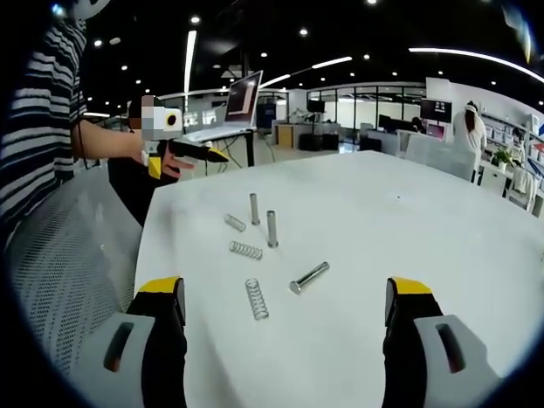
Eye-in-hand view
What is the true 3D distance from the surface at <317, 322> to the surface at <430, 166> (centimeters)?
109.4 cm
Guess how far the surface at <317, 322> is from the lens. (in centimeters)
15.6 cm
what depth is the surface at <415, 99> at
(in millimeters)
3208 mm
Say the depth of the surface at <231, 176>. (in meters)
0.629 m
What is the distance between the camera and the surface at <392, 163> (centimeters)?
76.3 cm
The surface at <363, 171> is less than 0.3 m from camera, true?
nope
